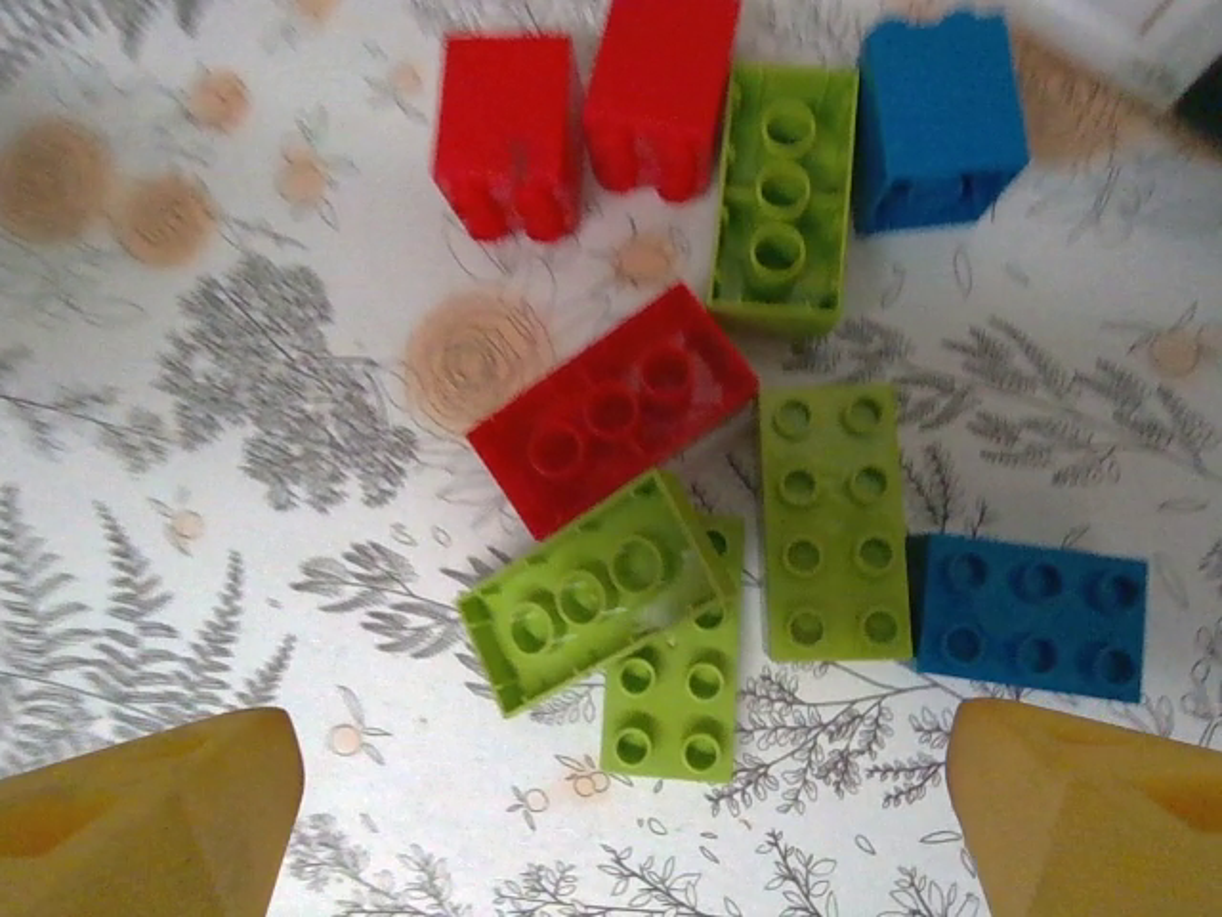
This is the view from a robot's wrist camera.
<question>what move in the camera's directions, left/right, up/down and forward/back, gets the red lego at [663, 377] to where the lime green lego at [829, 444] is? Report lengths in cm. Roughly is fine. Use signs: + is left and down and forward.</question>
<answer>[-4, 2, -1]</answer>
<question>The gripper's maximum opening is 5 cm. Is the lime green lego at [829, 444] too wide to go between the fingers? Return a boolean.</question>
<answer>false</answer>
